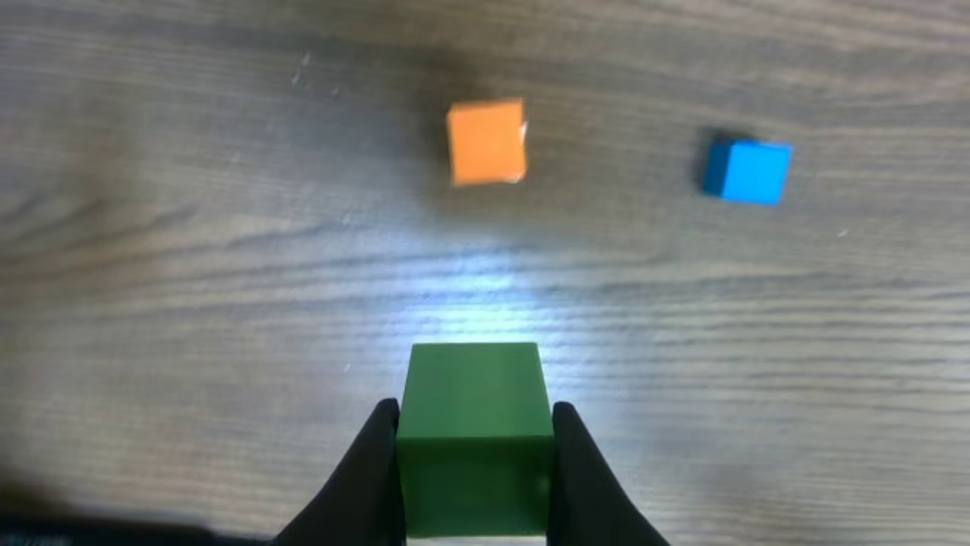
Ignore everything else; how wide is the orange cube at <487, 143>?
a. 1.4 cm
b. 3.0 cm
b. 3.0 cm
ok so the orange cube at <487, 143> and the green cube at <473, 387>, which one is further away from the camera in this shot
a. the green cube
b. the orange cube
b. the orange cube
How far into the scene is the blue cube at <746, 169>, counting from the camera?
a. 15.2 cm
b. 22.6 cm
b. 22.6 cm
Determine the distance from the green cube at <473, 387> to the orange cube at <487, 143>.
a. 23.2 cm
b. 13.1 cm
b. 13.1 cm
